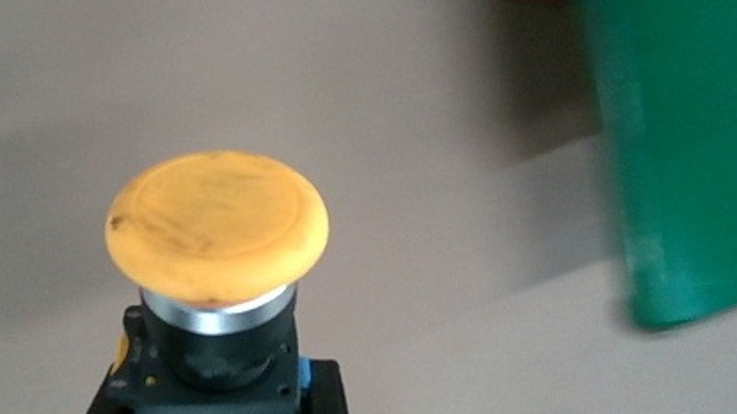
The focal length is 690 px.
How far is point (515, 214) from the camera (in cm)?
31.7
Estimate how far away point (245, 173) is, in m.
0.126
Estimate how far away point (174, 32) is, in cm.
25.9
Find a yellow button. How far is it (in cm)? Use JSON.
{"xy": [217, 228], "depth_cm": 11.5}
